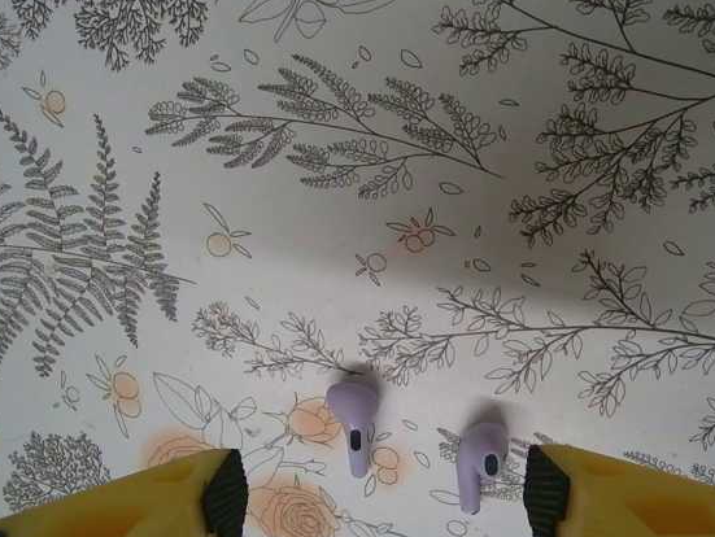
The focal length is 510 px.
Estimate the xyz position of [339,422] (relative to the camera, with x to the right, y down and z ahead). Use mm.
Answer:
(-5, 46, 152)

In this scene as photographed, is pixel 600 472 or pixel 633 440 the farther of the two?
pixel 633 440

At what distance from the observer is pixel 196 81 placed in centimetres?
15.7

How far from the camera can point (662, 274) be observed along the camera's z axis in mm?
131

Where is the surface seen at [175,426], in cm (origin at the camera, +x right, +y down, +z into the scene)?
(-6.5, 5.6, 18.3)

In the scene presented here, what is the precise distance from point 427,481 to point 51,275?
150 mm

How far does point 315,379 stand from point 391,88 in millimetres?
92

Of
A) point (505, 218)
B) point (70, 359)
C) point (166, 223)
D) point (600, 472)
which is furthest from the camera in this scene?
point (70, 359)

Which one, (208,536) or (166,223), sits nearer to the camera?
(208,536)

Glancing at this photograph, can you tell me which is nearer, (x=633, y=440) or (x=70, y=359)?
(x=633, y=440)

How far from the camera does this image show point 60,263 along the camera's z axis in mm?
183

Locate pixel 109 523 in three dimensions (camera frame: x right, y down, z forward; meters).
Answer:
(-0.035, 0.036, 0.071)

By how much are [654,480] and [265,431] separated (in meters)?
0.128

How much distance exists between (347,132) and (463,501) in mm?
117

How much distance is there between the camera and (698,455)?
0.447ft

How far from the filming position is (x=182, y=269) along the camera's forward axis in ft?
0.559

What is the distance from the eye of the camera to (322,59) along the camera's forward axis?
0.146 metres

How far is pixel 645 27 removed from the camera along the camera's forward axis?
0.123 m

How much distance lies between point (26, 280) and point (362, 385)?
13.1 cm

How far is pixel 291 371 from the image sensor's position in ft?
0.545

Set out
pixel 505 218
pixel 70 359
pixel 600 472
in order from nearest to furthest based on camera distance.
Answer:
1. pixel 600 472
2. pixel 505 218
3. pixel 70 359

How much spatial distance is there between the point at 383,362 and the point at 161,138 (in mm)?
100

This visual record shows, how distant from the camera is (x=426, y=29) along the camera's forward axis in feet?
0.449
